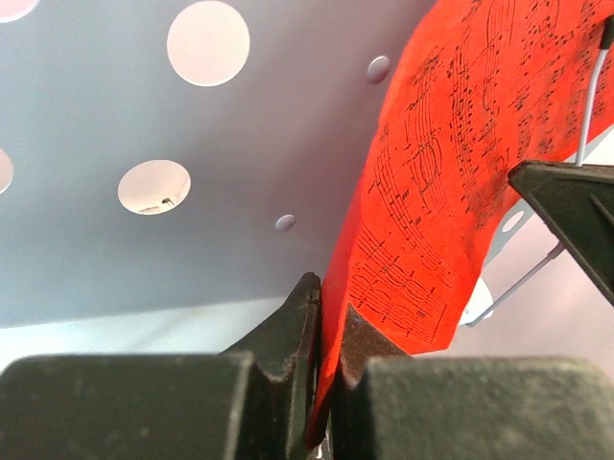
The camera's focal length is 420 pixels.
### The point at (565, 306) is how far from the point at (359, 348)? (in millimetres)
610 millimetres

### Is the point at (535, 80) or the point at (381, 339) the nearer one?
the point at (381, 339)

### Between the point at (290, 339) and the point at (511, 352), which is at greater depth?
the point at (511, 352)

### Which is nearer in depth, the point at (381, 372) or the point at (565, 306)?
the point at (381, 372)

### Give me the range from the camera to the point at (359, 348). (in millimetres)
82 millimetres

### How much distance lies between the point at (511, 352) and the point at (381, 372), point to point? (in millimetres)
684 millimetres

